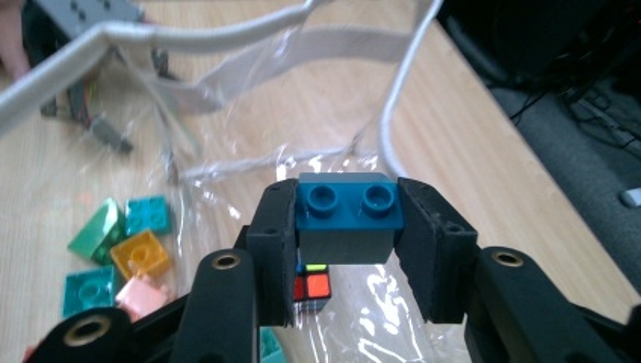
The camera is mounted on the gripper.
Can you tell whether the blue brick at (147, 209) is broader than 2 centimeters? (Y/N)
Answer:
Y
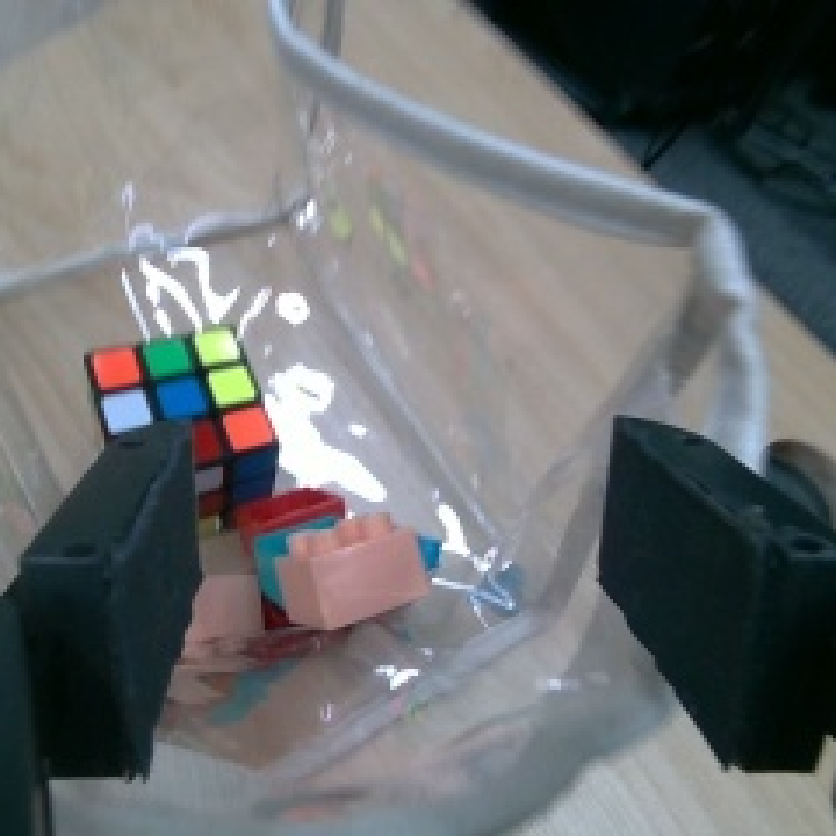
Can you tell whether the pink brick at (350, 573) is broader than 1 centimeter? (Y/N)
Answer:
Y
